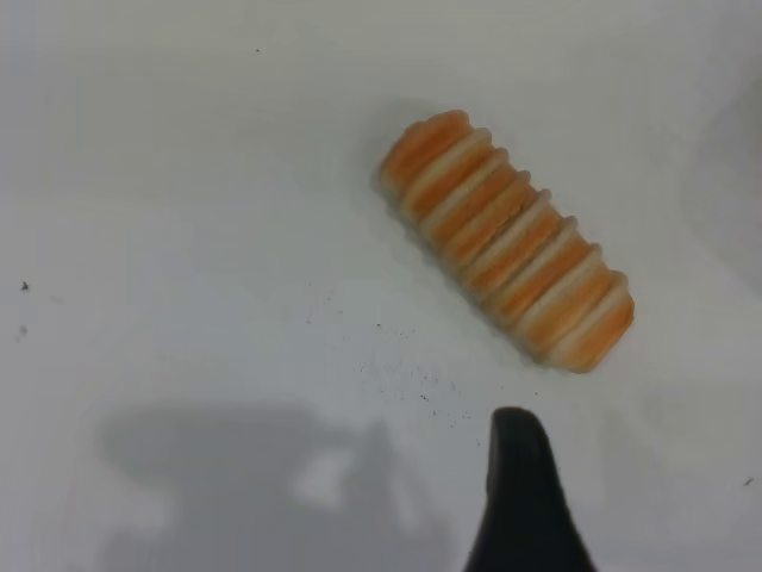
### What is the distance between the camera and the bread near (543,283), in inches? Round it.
Close to 12 inches.

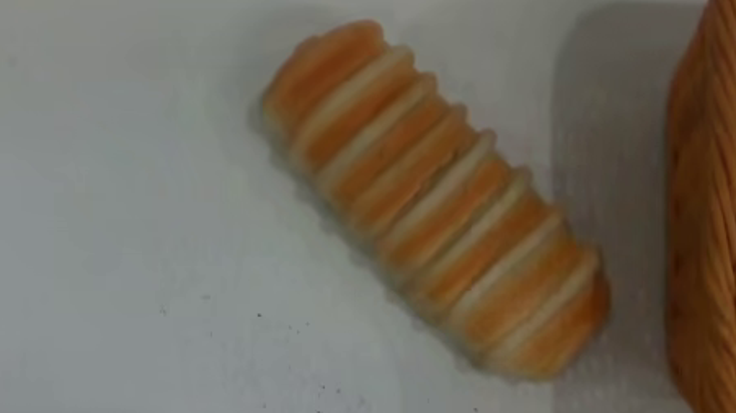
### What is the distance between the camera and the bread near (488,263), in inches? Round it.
Close to 12 inches.

